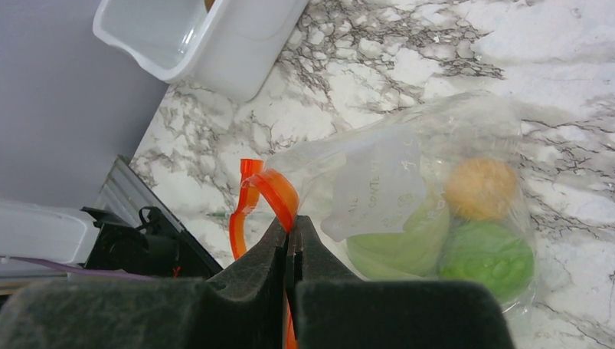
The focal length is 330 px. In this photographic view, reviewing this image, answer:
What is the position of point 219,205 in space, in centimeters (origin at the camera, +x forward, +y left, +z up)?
(51.3, 13.6, -4.8)

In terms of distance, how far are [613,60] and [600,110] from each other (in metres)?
0.05

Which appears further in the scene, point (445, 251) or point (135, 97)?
point (135, 97)

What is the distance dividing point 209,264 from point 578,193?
45.0cm

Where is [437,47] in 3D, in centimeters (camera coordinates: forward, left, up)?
(38.3, -15.0, 14.7)

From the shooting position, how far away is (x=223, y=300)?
0.04 meters

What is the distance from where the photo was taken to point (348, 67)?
443mm

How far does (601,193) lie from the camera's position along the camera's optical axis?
0.28 meters

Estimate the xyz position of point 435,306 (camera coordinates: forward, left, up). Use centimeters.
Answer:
(3.2, -1.3, -1.3)

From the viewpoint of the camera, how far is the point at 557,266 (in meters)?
0.28

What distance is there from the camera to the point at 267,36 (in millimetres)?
465

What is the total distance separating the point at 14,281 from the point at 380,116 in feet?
2.46

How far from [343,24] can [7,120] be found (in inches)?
22.17

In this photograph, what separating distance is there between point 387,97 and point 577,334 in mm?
289

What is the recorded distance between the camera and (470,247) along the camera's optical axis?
0.891ft

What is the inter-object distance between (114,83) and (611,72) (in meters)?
0.73

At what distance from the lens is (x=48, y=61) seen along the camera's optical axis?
54.7 centimetres

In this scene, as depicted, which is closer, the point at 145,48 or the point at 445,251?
the point at 445,251

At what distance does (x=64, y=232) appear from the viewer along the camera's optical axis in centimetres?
38.7

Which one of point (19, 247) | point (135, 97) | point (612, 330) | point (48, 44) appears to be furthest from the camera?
point (135, 97)

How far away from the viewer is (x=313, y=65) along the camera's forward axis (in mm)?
475

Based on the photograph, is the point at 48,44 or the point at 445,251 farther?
the point at 48,44

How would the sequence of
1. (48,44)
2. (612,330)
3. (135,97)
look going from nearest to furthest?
(612,330)
(48,44)
(135,97)
